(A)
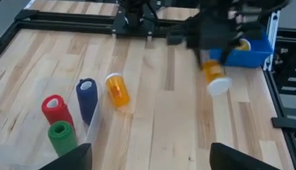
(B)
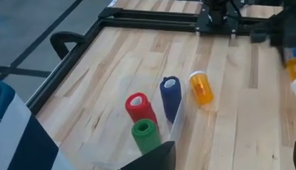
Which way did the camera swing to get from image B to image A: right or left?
right
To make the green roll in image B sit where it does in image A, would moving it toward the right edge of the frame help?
no
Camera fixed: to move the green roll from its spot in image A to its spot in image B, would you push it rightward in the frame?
yes
